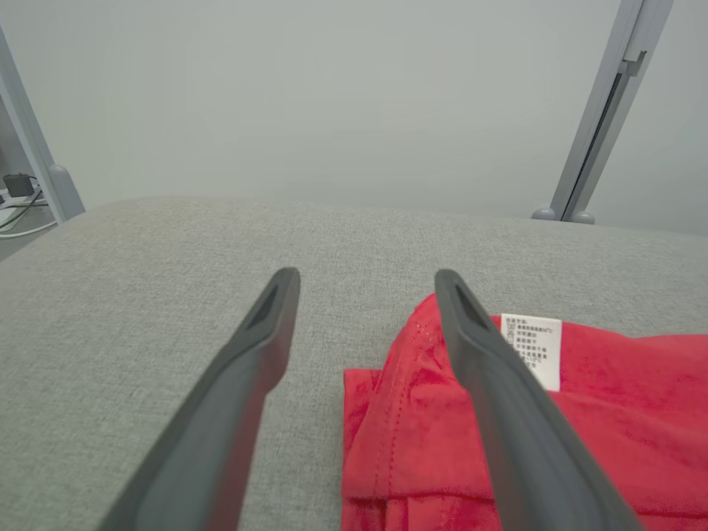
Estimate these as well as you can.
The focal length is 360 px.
Prompt: Is pixel column 51, row 172 further back in the scene than pixel column 523, row 414?
Response: Yes

Prompt: Which is nearer to us in this shot, pixel column 691, row 475 or pixel column 273, row 355?
Response: Pixel column 273, row 355

Prompt: how far is it pixel column 273, row 355 to pixel column 132, row 383
Answer in centimetres.
Response: About 15.5 cm

Prompt: Which sits in front relative to the camera, pixel column 258, row 257 or pixel column 132, row 383?
Response: Pixel column 132, row 383

